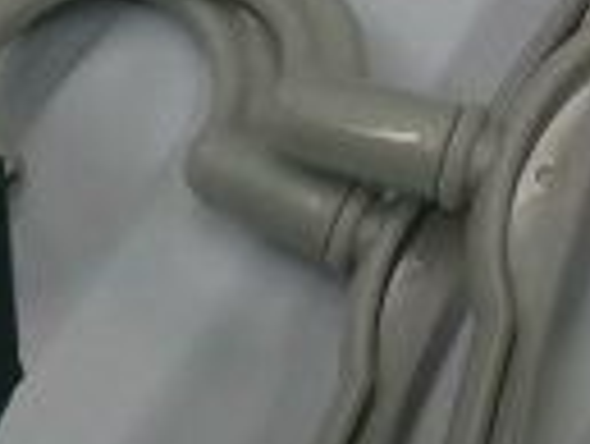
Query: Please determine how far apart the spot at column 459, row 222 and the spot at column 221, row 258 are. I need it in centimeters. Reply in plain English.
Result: In the real scene, the spot at column 459, row 222 and the spot at column 221, row 258 are separated by 3.6 cm, point to point.
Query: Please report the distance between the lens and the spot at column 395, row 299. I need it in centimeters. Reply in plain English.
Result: The camera is separated from the spot at column 395, row 299 by 13.7 cm.
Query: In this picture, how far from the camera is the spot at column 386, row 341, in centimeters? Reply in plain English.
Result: The estimated depth of the spot at column 386, row 341 from the camera is 13.6 cm.
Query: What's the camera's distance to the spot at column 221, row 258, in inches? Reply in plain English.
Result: Seen from the camera, the spot at column 221, row 258 lies at a depth of 5.9 in.
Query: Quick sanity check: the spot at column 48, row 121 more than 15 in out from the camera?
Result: no
